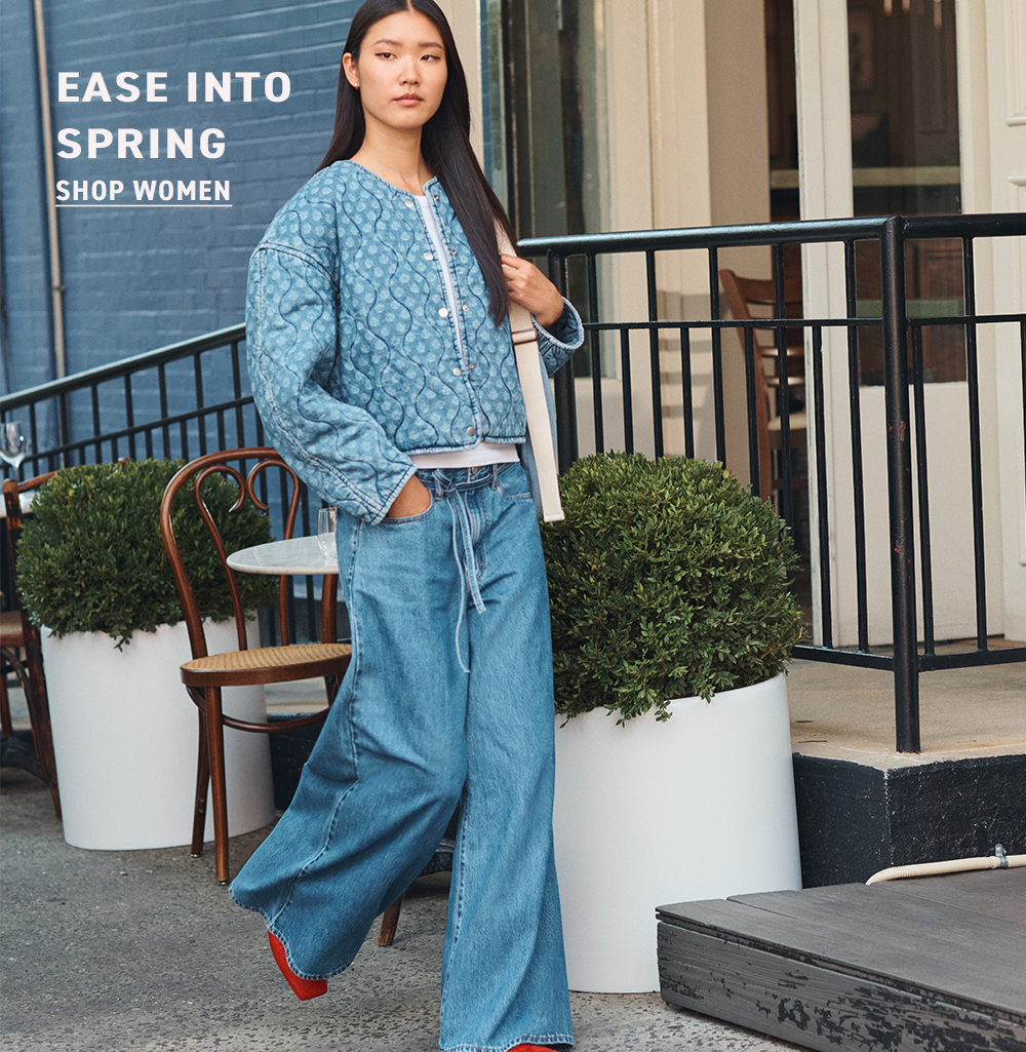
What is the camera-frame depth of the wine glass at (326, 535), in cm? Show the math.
Edge pixels: (328, 507), (329, 564)
Physical span across the line of sight ≈ 12.7 cm
Span in pixels = √((329 − 328)² + (564 − 507)²) = 57 px
Focal length ≈ 2700 px
Distance = focal length × physical span ÷ span in pixels = 2700 × 12.7 ÷ 57 = 601.6 cm
